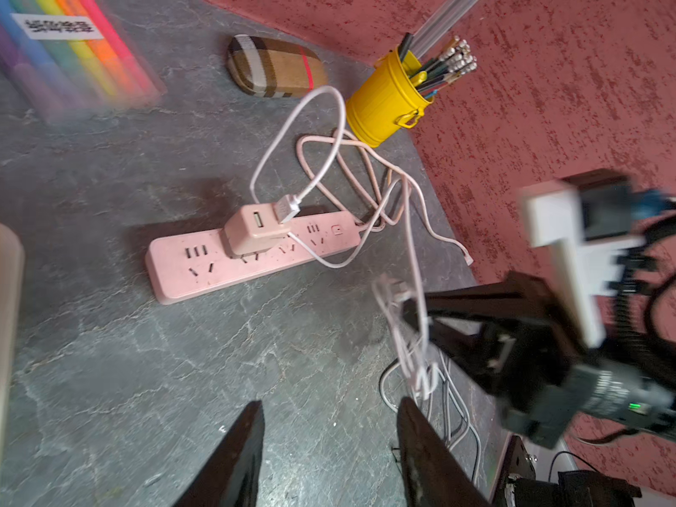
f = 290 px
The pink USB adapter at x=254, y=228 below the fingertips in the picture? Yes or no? No
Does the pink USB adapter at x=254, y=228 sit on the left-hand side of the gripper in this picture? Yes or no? Yes
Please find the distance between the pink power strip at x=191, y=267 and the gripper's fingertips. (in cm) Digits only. 16.4
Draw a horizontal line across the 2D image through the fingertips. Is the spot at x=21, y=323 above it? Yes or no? Yes
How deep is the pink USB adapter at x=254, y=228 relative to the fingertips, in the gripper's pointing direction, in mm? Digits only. 131
